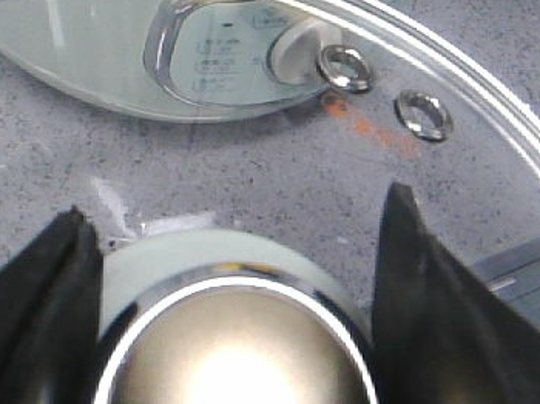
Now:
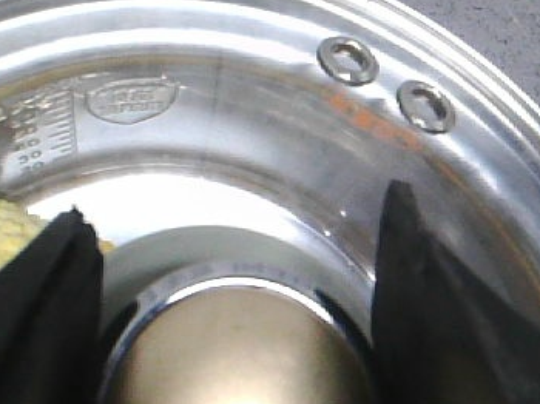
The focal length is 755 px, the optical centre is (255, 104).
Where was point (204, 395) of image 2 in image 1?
moved
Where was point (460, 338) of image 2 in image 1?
on the gripper
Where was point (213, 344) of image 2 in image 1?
moved
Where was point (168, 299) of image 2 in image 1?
moved
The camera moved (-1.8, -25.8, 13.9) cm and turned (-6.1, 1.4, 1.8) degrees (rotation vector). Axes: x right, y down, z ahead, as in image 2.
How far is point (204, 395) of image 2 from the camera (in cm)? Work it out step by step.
In image 1: it moved, so can't triangulate
Depth ≈ 9.7 cm
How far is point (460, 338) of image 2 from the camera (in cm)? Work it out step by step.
In image 1: it moves with the camera, so can't triangulate
Depth ≈ 9.0 cm
